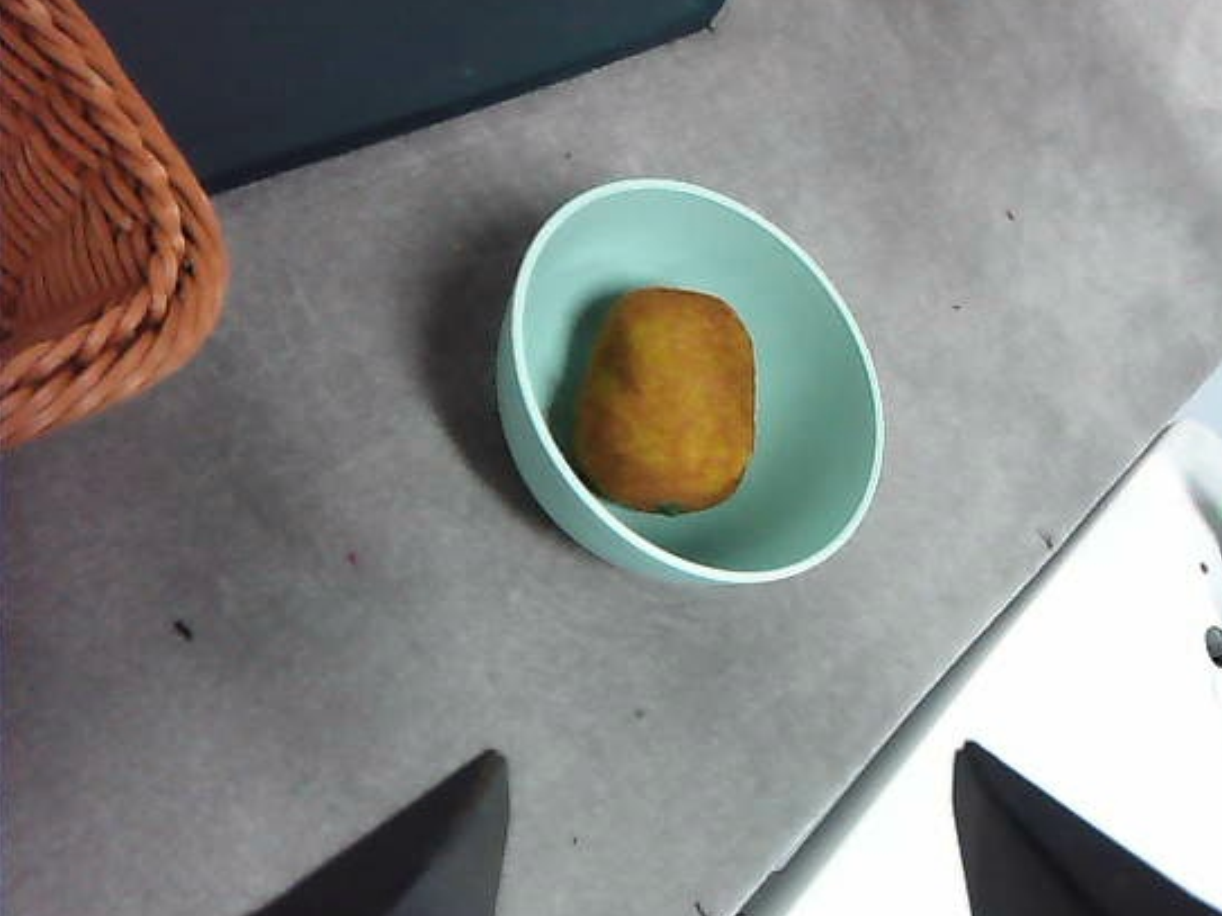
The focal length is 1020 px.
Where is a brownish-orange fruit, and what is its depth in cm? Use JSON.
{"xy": [667, 399], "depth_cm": 29.0}
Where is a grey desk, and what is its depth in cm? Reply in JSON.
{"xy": [338, 667], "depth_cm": 26.2}
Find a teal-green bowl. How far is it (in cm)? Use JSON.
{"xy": [820, 372], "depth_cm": 33.4}
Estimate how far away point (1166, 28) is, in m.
0.63
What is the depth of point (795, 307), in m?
0.33
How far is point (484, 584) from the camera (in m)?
0.29
